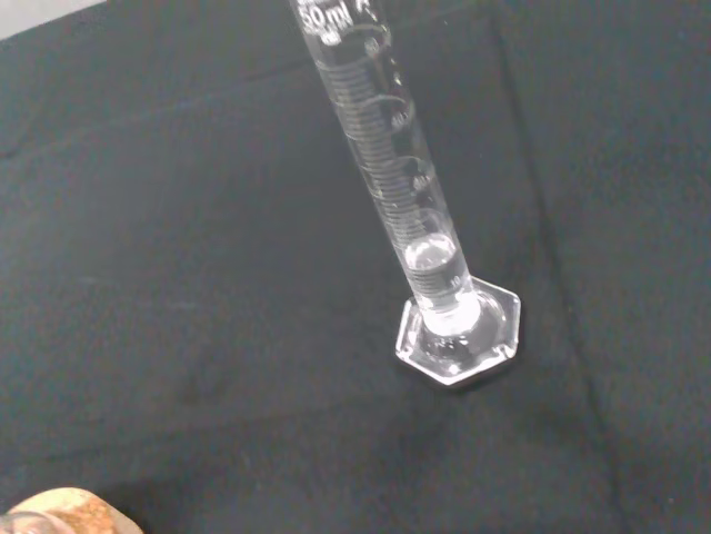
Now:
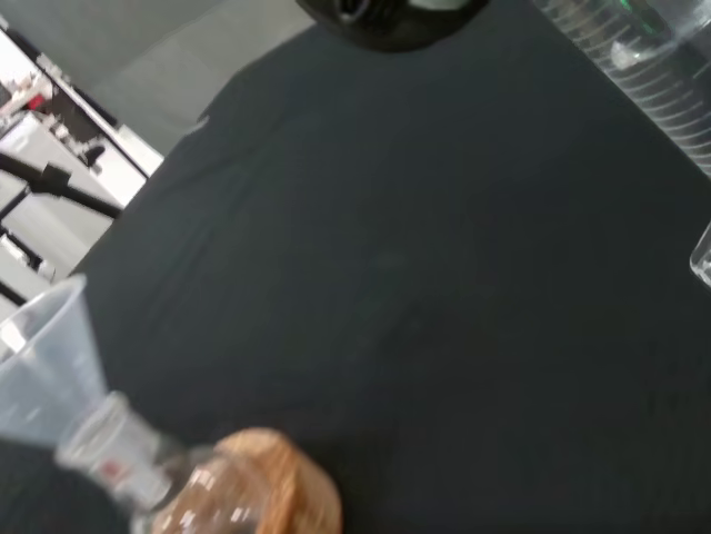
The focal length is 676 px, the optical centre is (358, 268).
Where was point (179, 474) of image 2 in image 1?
out of view
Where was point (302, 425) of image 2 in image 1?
[105, 470]
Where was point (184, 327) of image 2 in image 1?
out of view
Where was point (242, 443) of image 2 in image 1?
[55, 498]
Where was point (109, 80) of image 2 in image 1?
out of view
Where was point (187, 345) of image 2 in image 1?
out of view
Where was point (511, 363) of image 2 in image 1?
[298, 409]
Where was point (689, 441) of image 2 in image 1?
[427, 472]
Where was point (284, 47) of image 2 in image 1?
[35, 35]
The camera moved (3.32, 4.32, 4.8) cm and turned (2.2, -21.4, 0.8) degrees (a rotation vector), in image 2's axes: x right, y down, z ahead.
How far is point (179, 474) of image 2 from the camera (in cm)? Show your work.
In image 1: out of view, so can't triangulate
Depth by eye: about 23.9 cm
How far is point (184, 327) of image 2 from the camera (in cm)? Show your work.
In image 1: out of view, so can't triangulate
Depth by eye: about 46.5 cm
